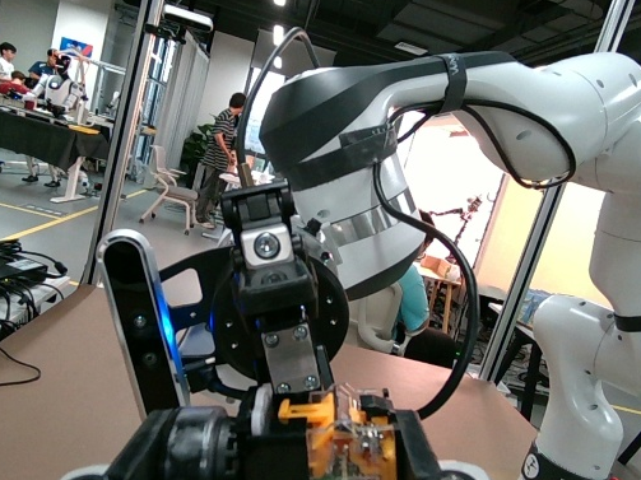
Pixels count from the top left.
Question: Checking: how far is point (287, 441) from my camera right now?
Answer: 5.0 inches from the camera.

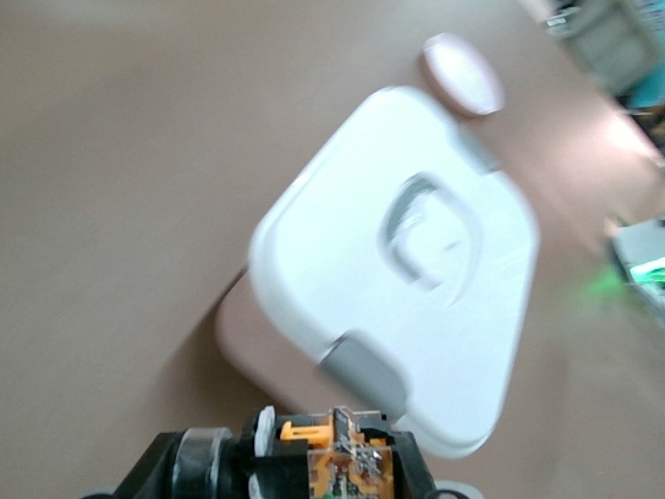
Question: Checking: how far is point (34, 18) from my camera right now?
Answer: 18.7 inches from the camera.

